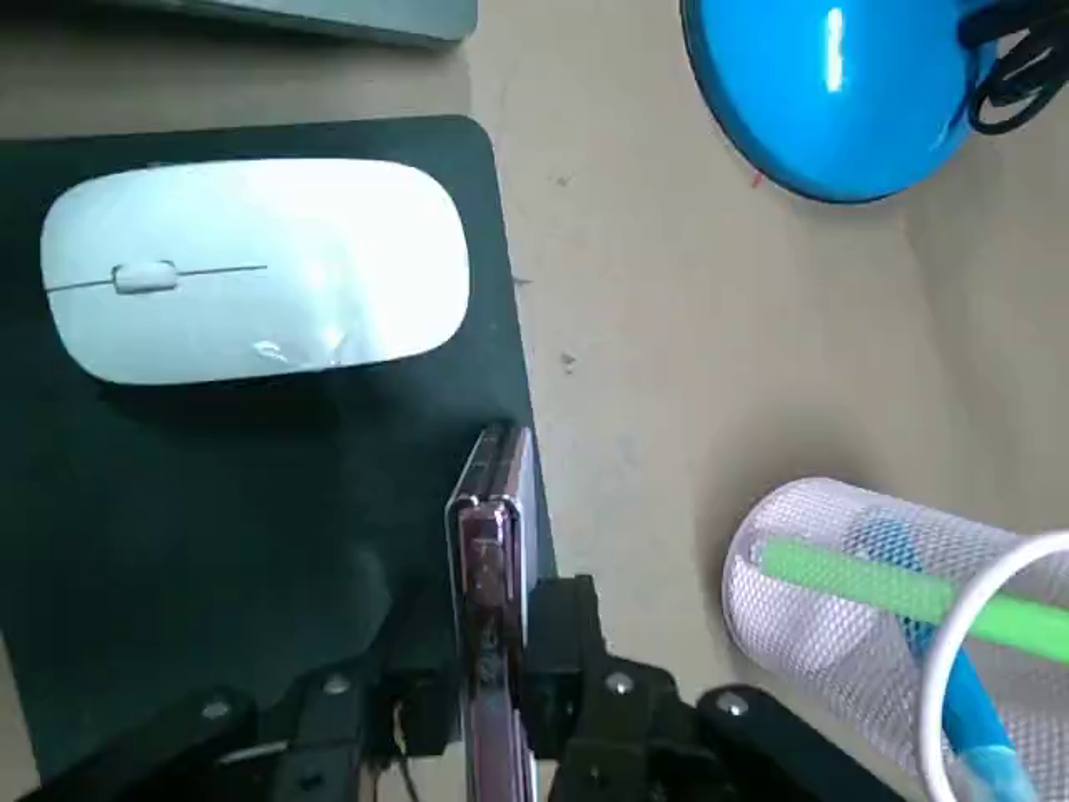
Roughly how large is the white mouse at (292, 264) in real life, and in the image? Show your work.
True size: about 11.0 cm
Endpoints: (45, 285), (466, 250)
Apparent size = sqrt((466 - 45)^2 + (285 - 250)^2) = 422 px
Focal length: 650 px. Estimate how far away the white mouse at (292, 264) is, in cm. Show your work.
Depth = focal length * true size / apparent size = 650 * 11.0 / 422 = 16.9 cm
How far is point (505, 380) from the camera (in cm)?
22.0
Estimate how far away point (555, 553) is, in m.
0.232
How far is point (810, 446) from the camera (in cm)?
26.1
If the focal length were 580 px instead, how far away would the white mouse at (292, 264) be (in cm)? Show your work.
Depth = focal length * true size / apparent size = 580 * 11.0 / 422 = 15.1 cm
